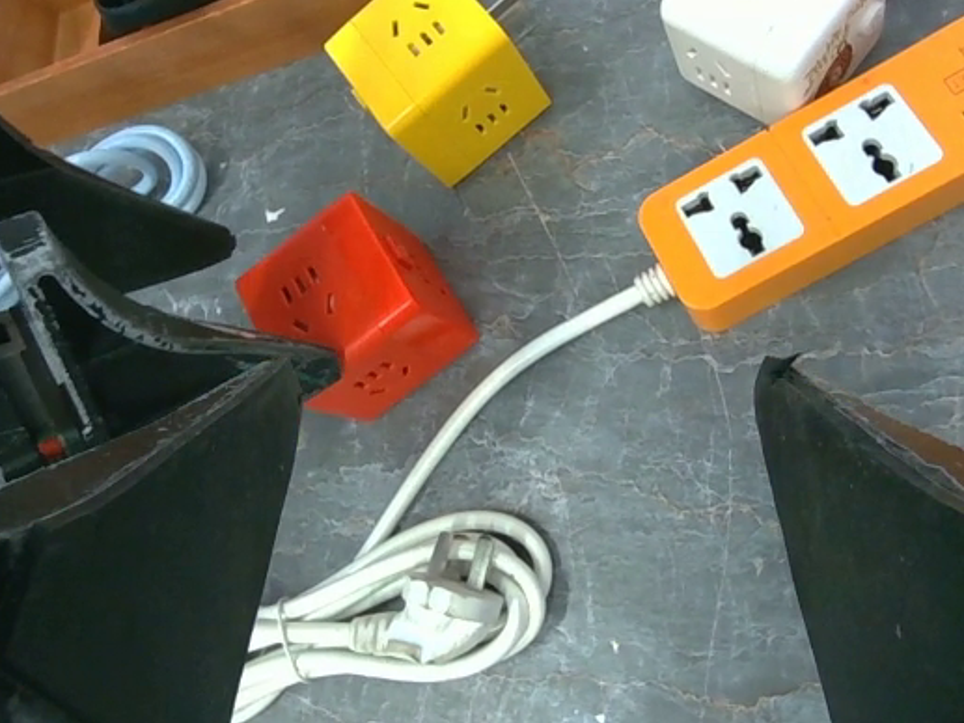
[request] Would the horizontal pixel coordinate of the centre be larger than that of the white plug located at x=772, y=8?
[reply] No
[request] If the photo is flipped horizontally, on which side of the white plug located at x=772, y=8 would the red plastic cube socket located at x=349, y=293 appear: left or right?
[reply] Right
